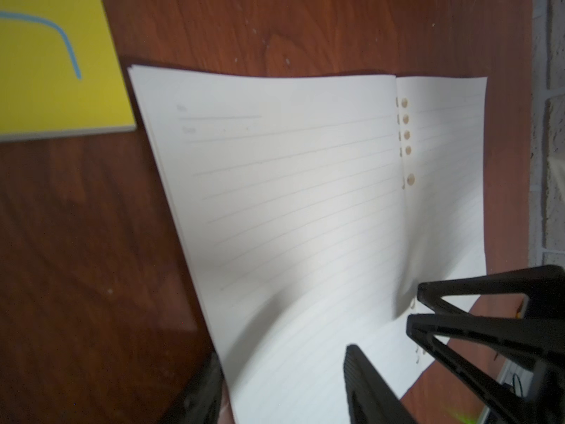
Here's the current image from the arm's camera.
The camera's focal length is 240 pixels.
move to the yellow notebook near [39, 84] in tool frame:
7cm to the left, 9cm up, 1cm forward
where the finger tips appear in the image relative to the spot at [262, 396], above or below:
above
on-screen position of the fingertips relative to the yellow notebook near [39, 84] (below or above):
below
